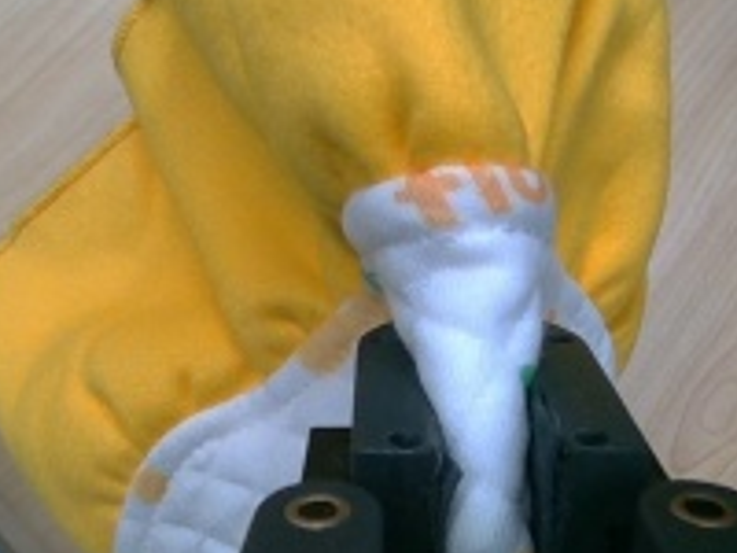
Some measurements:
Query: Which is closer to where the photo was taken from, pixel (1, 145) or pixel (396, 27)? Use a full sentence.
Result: Between pixel (1, 145) and pixel (396, 27), the lens is nearest to pixel (396, 27).
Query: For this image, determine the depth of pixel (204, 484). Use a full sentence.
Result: The distance from the camera to pixel (204, 484) is 133 millimetres.
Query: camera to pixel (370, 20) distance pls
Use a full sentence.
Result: The picture puts pixel (370, 20) at a depth of 84 millimetres.
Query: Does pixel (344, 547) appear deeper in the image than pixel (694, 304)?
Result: No
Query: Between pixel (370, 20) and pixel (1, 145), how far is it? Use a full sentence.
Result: The Euclidean distance from pixel (1, 145) to pixel (370, 20) measures 341 millimetres.
